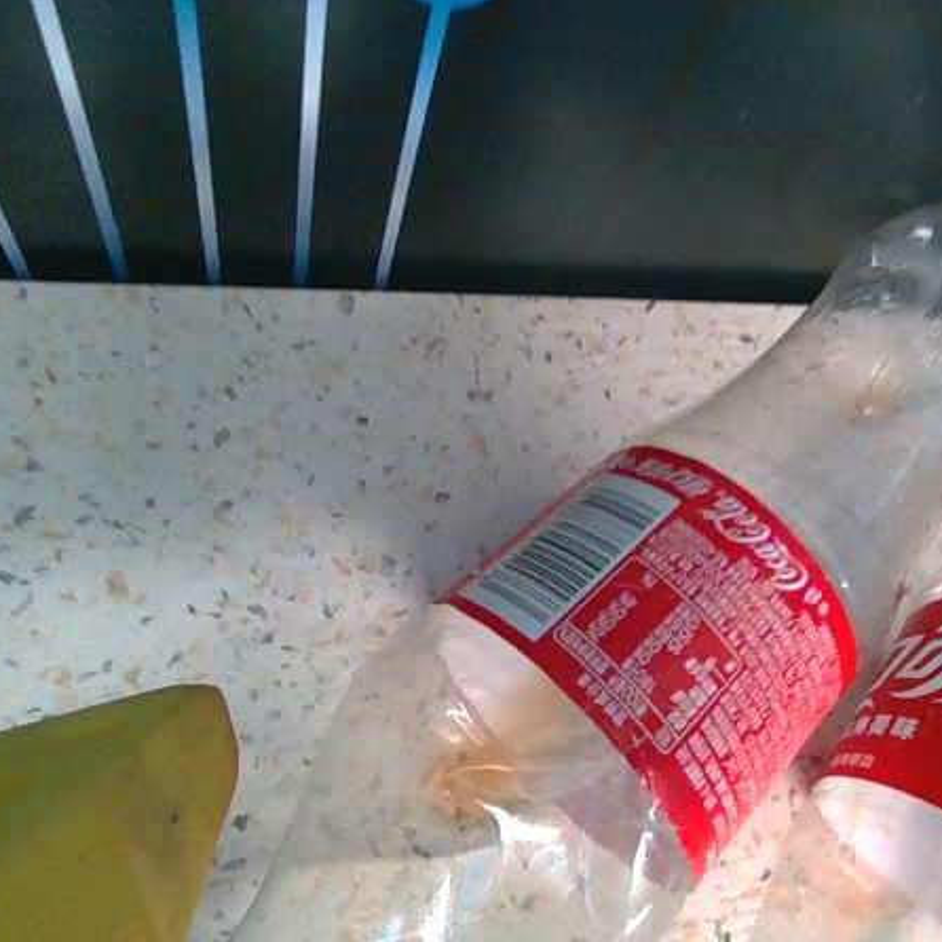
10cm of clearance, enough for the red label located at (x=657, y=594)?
yep
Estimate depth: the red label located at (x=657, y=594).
Roughly 12.3cm from the viewpoint.
